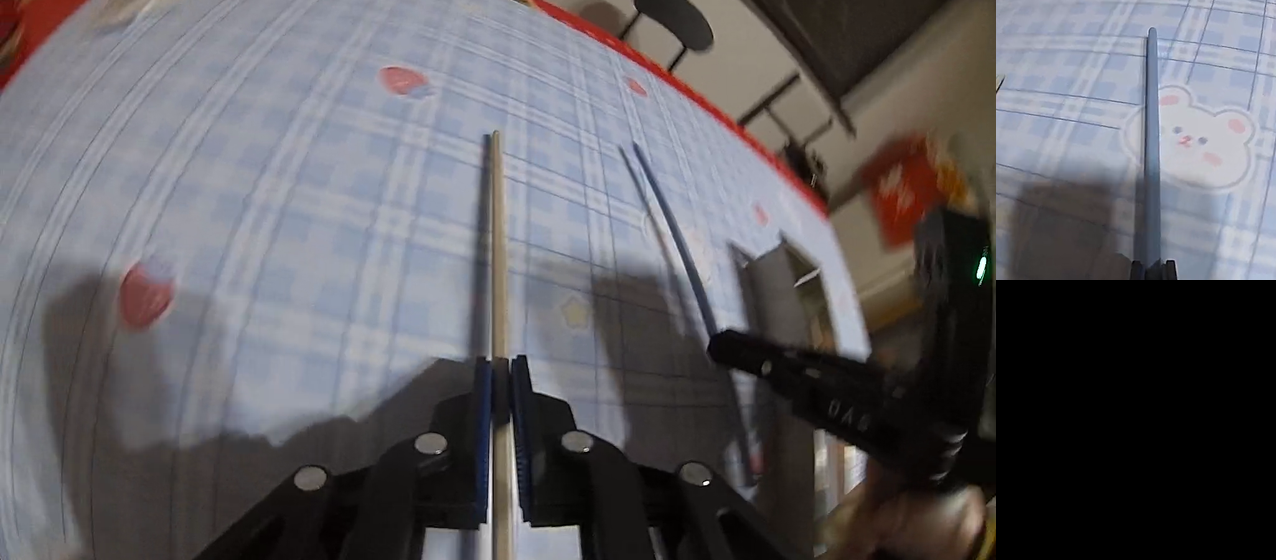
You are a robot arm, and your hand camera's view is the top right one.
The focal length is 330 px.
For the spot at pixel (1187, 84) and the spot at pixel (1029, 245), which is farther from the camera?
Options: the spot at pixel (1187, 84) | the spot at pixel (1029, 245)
the spot at pixel (1187, 84)
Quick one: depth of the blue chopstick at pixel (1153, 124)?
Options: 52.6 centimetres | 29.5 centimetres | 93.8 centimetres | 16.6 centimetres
16.6 centimetres
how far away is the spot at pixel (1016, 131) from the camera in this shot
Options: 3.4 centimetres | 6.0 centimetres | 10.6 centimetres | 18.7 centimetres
18.7 centimetres
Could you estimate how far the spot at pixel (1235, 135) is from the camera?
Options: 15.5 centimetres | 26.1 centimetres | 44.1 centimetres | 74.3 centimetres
15.5 centimetres
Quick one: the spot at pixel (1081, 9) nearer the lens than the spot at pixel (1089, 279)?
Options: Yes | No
No
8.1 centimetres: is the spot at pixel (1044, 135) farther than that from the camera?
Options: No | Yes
Yes
